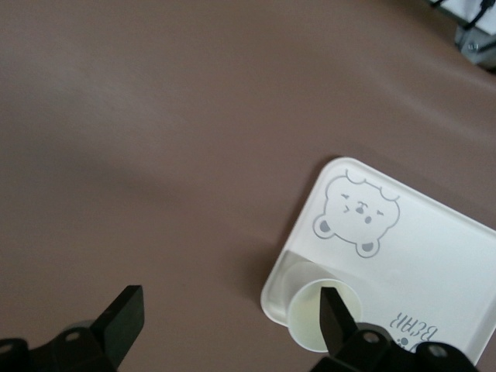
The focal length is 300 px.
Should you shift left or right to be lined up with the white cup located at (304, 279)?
right

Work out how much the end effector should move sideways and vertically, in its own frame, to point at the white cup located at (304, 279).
65 mm right, 42 mm down

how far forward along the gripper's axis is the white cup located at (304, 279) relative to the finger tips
138 mm

